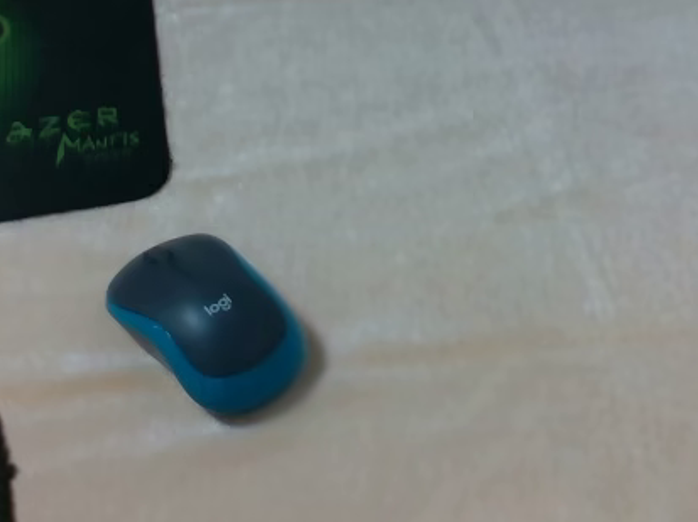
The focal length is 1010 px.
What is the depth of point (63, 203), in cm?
48.9
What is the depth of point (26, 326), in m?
0.442
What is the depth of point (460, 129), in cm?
51.5
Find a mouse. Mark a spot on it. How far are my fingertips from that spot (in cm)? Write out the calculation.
Where the fingertips would meet: at (399, 477), depth: about 12.0 cm
Mouse: at (190, 298), depth: about 40.3 cm
Forward = object depth - fingertip depth = 40.3 - 12.0 = 28.3 cm
Right of the fingertips: about -7.2 cm
Down from the fingertips: about 0.2 cm
Distance = sqrt(forward^2 + right^2 + down^2) = sqrt(28.3^2 + (-7.2)^2 + 0.2^2) = 29.2 cm
